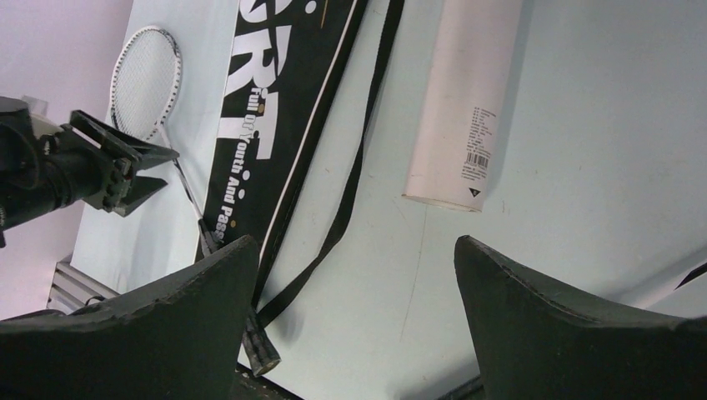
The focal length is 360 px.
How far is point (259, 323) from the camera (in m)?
0.383
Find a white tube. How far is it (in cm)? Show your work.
Pixel: (472, 54)
Endpoints: (426, 92), (500, 107)
Apparent span = √((500 - 426)² + (107 - 92)²) = 76 px
Actual span ≈ 5.8 cm
Distance = focal length · actual span / apparent span = 360 · 5.8 / 76 = 27.5 cm
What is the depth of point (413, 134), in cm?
35.0
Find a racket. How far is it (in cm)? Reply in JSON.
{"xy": [146, 79], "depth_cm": 61.8}
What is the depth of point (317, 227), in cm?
39.3
